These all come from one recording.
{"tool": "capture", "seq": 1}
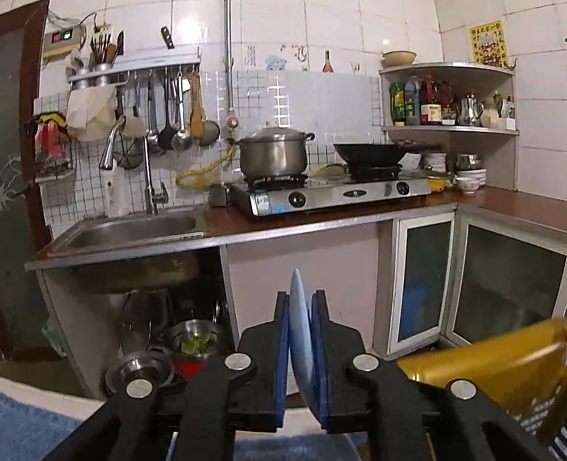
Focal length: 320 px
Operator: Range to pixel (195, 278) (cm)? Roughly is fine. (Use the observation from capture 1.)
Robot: 100 cm
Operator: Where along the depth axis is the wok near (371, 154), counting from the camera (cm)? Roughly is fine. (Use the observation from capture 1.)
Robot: 118 cm
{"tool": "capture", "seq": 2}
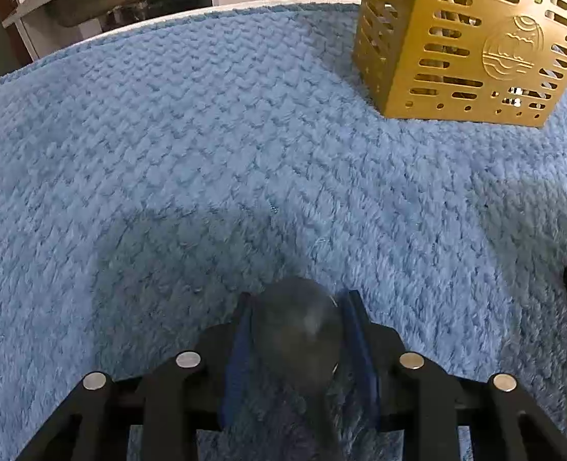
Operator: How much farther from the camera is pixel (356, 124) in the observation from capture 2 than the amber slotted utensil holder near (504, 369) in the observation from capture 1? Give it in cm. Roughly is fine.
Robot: 7 cm
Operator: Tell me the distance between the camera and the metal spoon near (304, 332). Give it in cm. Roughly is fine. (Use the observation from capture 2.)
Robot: 11 cm
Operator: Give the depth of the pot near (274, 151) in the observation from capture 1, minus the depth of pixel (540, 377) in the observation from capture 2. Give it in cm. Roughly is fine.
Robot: 95 cm
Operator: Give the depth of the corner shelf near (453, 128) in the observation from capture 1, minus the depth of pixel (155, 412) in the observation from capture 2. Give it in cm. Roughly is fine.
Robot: 125 cm
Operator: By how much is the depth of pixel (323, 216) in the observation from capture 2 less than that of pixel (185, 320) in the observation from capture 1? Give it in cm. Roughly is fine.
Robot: 107 cm
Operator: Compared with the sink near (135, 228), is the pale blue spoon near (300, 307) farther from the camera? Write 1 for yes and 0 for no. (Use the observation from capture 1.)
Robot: 0
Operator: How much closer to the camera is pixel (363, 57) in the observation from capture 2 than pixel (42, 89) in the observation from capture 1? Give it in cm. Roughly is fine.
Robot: 85 cm
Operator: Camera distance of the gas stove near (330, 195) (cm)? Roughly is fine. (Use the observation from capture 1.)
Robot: 103 cm
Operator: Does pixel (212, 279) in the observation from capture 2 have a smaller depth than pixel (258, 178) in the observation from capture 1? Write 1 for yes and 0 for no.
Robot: 1
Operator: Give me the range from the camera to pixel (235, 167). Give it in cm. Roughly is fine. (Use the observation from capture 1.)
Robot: 139 cm
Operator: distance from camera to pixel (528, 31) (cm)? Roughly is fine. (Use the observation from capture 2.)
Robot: 11 cm
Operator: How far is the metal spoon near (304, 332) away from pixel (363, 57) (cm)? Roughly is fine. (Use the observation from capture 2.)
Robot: 18 cm
